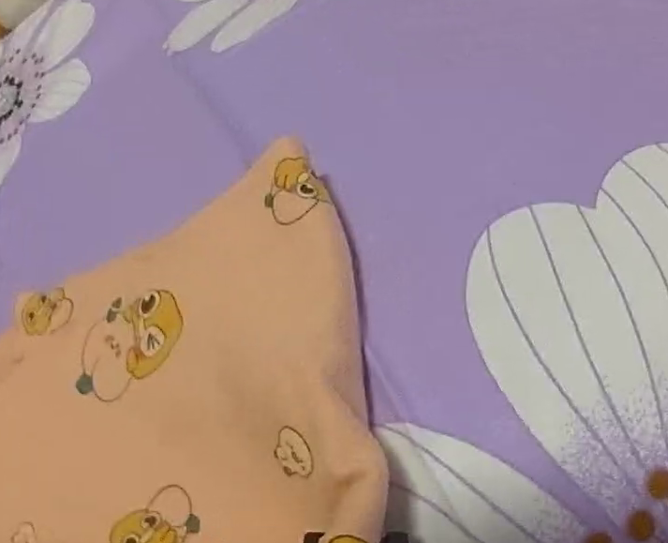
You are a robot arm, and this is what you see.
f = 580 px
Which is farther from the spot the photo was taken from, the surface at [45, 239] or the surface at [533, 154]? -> surface at [45, 239]
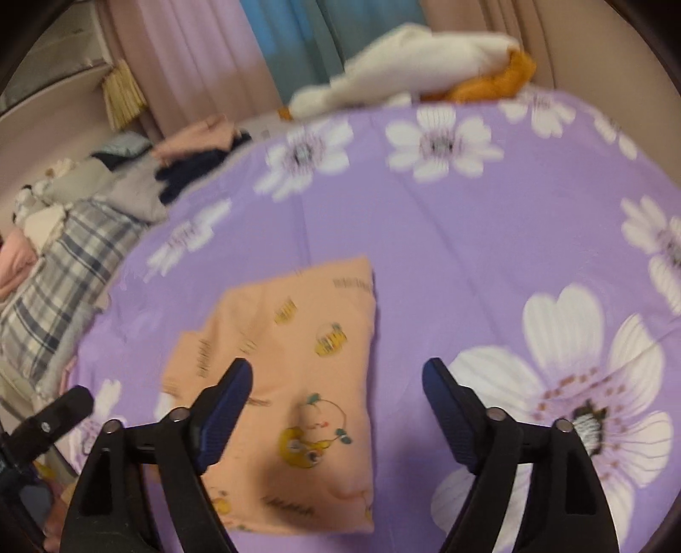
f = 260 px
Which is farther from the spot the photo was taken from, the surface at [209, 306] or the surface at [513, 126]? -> surface at [513, 126]
